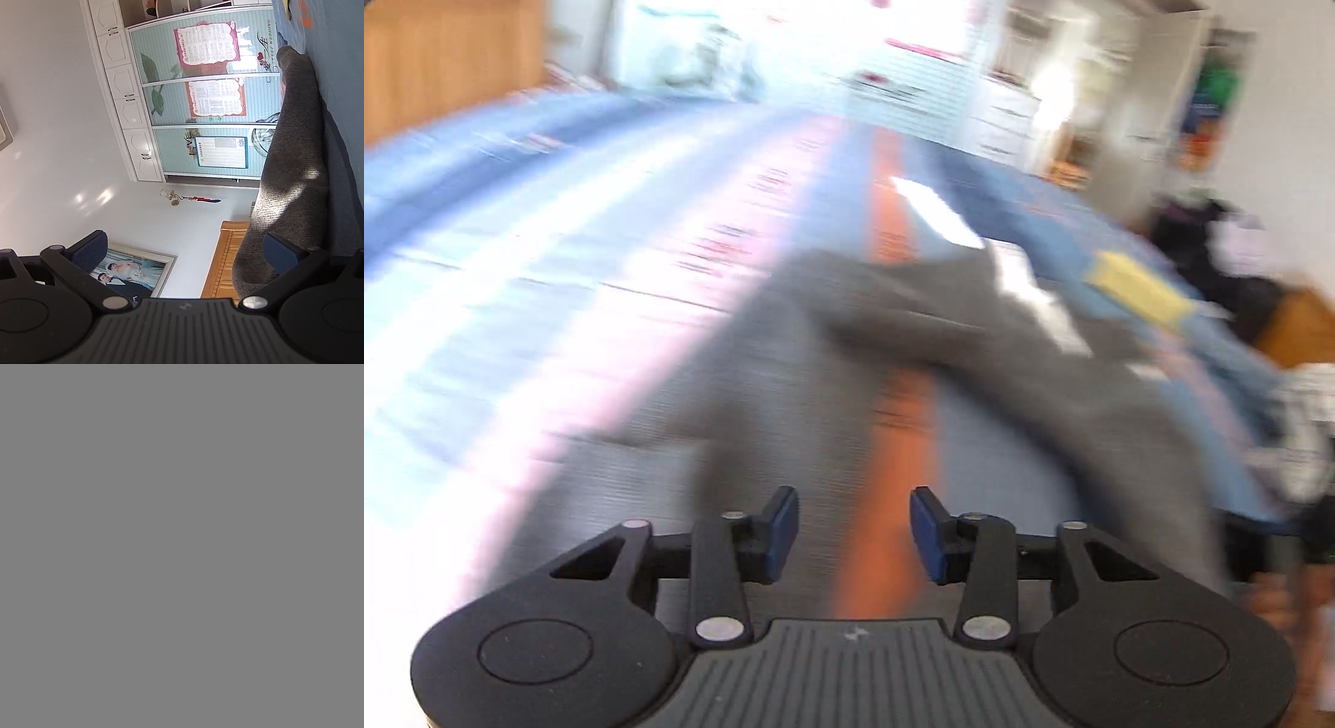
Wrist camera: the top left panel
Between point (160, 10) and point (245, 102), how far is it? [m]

About 1.431 m.

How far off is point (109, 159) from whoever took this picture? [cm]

307.7 cm from the camera.

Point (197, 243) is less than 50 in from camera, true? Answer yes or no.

No

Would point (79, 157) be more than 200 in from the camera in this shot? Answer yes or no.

No

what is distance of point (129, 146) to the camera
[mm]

Roughly 3280 mm.

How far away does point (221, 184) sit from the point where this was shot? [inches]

Depth: 123.7 in.

